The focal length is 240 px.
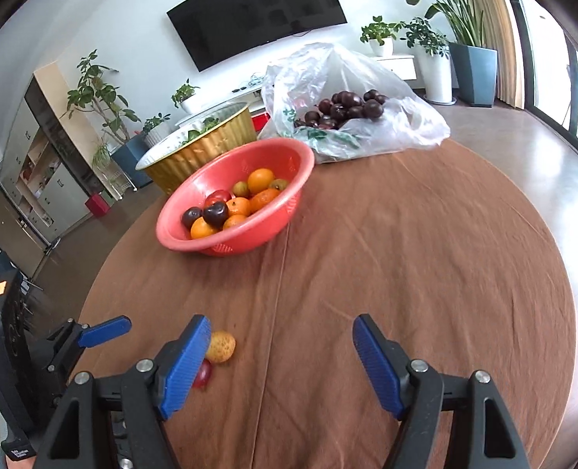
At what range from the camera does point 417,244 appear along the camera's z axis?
0.622 ft

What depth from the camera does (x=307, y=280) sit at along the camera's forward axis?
0.20 meters

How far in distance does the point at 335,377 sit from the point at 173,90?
2512 mm

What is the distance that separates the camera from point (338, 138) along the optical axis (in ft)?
0.92

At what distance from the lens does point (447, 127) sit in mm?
197

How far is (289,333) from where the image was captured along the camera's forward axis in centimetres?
17.2

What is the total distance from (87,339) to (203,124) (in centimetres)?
49.0

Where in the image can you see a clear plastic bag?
(358, 82)

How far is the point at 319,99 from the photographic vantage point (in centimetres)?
36.4

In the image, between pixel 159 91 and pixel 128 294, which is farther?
pixel 159 91

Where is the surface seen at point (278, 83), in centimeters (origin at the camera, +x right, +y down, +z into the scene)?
(-1.4, -23.5, 31.8)

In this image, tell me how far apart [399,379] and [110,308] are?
0.37m

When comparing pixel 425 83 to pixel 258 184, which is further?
pixel 425 83

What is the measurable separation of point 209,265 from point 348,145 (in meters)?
0.22

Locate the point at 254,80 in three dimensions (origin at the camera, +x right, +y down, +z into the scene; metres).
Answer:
(-0.276, -1.330, 1.740)

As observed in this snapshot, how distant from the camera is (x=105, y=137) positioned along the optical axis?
1.95 m

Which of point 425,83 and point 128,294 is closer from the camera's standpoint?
point 128,294

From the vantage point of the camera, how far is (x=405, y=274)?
0.573 feet
